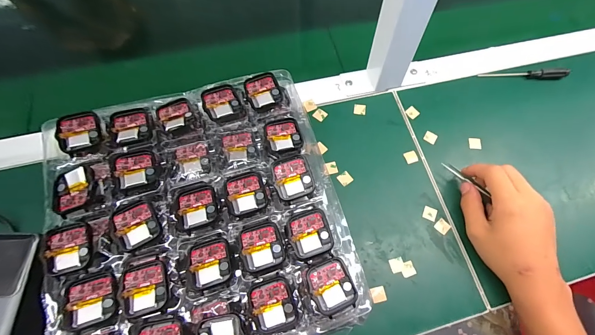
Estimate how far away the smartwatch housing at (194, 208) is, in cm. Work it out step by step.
Opposite edges: (197, 188), (196, 228)
Physical size ~ 3.8 cm
Size in pixels = sqrt((197 - 196)**2 + (228 - 188)**2) = 40 px
Focal length ~ 290 px
Depth = focal length * physical size / size in pixels = 290 * 3.8 / 40 = 27.6 cm
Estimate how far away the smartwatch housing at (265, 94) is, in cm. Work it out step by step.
Opposite edges: (256, 75), (270, 109)
Physical size ~ 4.1 cm
Size in pixels = sqrt((270 - 256)**2 + (109 - 75)**2) = 37 px
Depth = focal length * physical size / size in pixels = 290 * 4.1 / 37 = 32.1 cm
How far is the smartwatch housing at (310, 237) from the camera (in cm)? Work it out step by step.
Opposite edges: (300, 213), (317, 255)
Physical size ~ 4.2 cm
Size in pixels = sqrt((317 - 300)**2 + (255 - 213)**2) = 45 px
Depth = focal length * physical size / size in pixels = 290 * 4.2 / 45 = 27.1 cm
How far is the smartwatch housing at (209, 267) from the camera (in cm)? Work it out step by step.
Opposite edges: (210, 241), (210, 287)
Physical size ~ 4.0 cm
Size in pixels = 287 - 241 = 46 px
Depth = focal length * physical size / size in pixels = 290 * 4.0 / 46 = 25.2 cm
